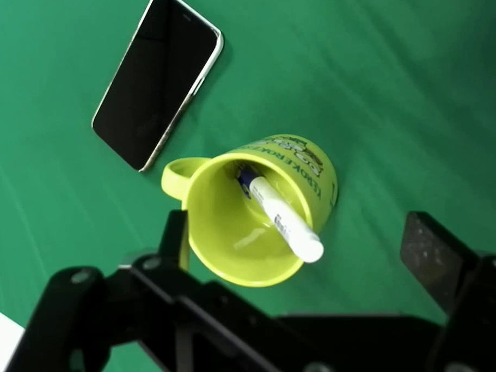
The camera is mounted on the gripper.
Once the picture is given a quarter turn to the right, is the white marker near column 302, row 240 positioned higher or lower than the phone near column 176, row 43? lower
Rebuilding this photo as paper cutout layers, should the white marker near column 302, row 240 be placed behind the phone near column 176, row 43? no
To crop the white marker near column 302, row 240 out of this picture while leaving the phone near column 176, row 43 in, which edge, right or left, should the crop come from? right
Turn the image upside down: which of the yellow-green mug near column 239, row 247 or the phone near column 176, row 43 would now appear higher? the yellow-green mug
